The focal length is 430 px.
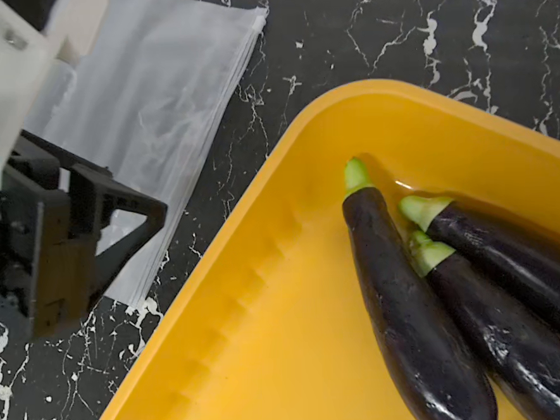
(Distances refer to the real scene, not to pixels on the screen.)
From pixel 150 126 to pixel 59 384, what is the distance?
20.2cm

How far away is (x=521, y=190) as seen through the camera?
0.803 feet

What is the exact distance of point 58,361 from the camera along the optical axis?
0.969 ft

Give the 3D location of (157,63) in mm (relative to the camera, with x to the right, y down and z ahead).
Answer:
(-108, -116, 375)

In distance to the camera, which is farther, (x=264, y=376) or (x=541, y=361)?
(x=264, y=376)

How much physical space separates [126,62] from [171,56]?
43mm

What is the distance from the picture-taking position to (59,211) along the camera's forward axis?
0.505 feet

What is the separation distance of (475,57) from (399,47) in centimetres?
5.3

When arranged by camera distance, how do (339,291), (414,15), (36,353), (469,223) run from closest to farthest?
1. (469,223)
2. (339,291)
3. (36,353)
4. (414,15)

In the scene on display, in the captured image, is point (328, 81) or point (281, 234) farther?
point (328, 81)

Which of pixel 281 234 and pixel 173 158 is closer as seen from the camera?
pixel 281 234

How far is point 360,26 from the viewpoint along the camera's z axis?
1.167 feet

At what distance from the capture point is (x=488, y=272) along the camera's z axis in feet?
0.804

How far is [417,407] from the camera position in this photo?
0.207 m

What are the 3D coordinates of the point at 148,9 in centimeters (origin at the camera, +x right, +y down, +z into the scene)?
(-12.2, -16.8, 39.8)

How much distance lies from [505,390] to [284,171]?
0.159 m

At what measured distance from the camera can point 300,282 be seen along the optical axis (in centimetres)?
28.2

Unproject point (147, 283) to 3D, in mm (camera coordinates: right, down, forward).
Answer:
(-100, 52, 305)

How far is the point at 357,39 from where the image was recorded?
13.85 inches

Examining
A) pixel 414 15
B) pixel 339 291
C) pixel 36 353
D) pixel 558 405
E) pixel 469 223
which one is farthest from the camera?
pixel 414 15

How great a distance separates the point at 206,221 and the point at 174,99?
10.8 centimetres

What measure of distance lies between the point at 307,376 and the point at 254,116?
7.39 inches

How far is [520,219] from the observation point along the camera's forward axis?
0.255 metres
